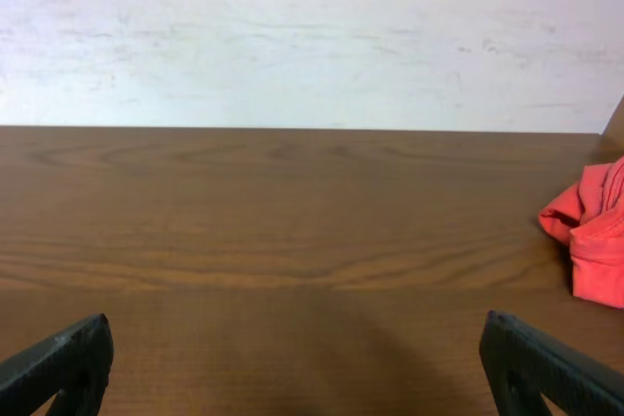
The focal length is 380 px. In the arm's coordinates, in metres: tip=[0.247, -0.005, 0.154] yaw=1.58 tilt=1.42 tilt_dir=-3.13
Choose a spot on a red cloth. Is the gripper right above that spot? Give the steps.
Red cloth: pixel (609, 231)
Going straight down, the gripper lands: below the image
Error right in the image ≈ 0.265 m
Error up in the image ≈ 0.195 m
Image right, in the arm's axes = (cos(yaw), sin(yaw)) = (cos(1.58), sin(1.58)) = (-0.009, 1.000)
Image up, in the arm's axes = (-sin(yaw), cos(yaw)) = (-1.000, -0.009)
Move = error right × image right + error up × image up = 0.265 × (-0.009, 1.000) + 0.195 × (-1.000, -0.009) = (-0.197, 0.263) m
Target = tip + move = (0.247, -0.005) + (-0.197, 0.263) = (0.050, 0.258) m
Length of the move = √((-0.197)² + 0.263²) = 0.329 m
Lined up (within 0.02 m)? 0.329 ≥ 0.02, so no
